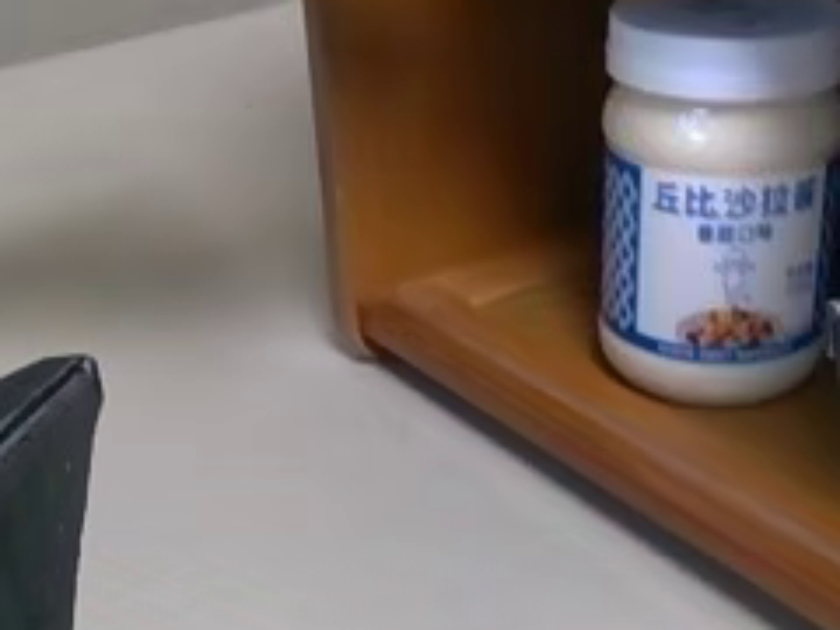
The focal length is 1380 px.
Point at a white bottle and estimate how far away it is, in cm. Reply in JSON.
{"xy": [722, 117], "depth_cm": 30.4}
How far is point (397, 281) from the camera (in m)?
0.393
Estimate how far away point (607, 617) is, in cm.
28.3
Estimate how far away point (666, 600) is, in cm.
28.9
